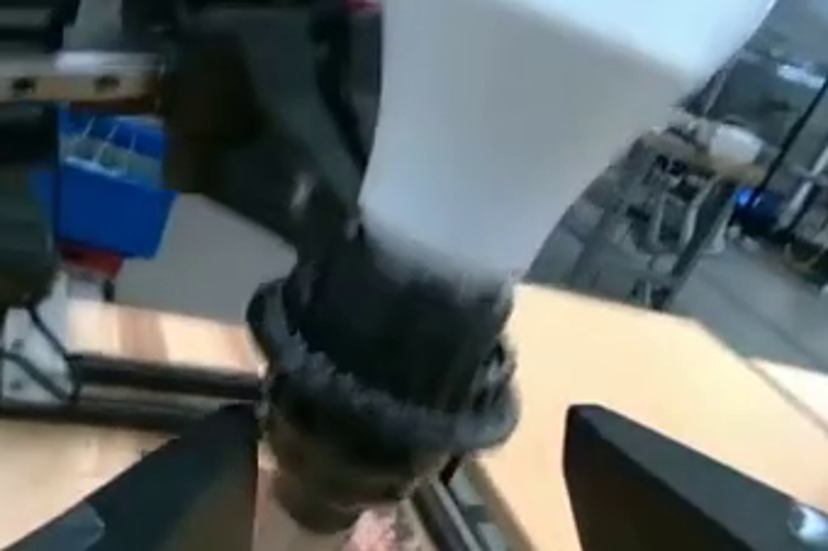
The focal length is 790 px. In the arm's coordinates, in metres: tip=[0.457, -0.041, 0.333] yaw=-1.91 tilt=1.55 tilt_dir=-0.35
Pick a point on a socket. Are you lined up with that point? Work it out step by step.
Socket: pixel (378, 379)
Spot straight below the gripper: below the picture
Gap right in the picture ≈ -0.002 m
Gap up in the picture ≈ 0.025 m
Picture right, in the arm's axes = (cos(yaw), sin(yaw)) = (cos(-1.91), sin(-1.91)) = (-0.333, -0.943)
Picture up, in the arm's axes = (-sin(yaw), cos(yaw)) = (0.943, -0.333)
Move = gap right · picture right + gap up · picture up = -0.002 · (-0.333, -0.943) + 0.025 · (0.943, -0.333) = (0.024, -0.006) m
Target = tip + move = (0.457, -0.041) + (0.024, -0.006) = (0.481, -0.047) m
Distance to move = √(0.024² + (-0.006)²) = 0.025 m
Lined up (within 0.02 m)? 0.025 ≥ 0.02, so no
